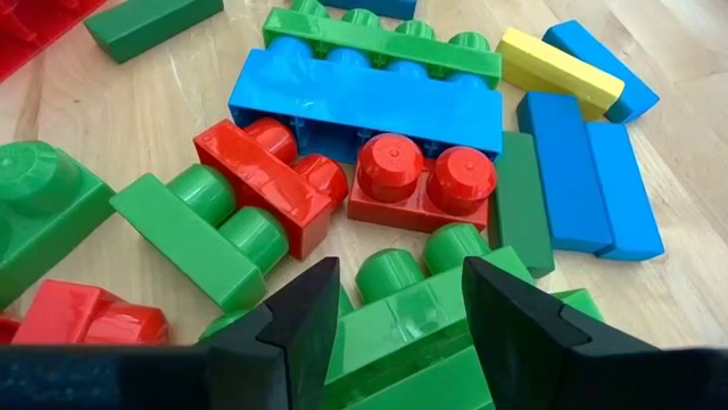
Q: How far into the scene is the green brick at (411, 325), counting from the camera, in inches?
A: 5.2
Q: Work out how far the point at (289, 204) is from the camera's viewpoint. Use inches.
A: 5.7
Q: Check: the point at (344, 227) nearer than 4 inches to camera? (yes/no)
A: No
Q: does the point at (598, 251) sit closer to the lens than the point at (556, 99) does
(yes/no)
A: Yes
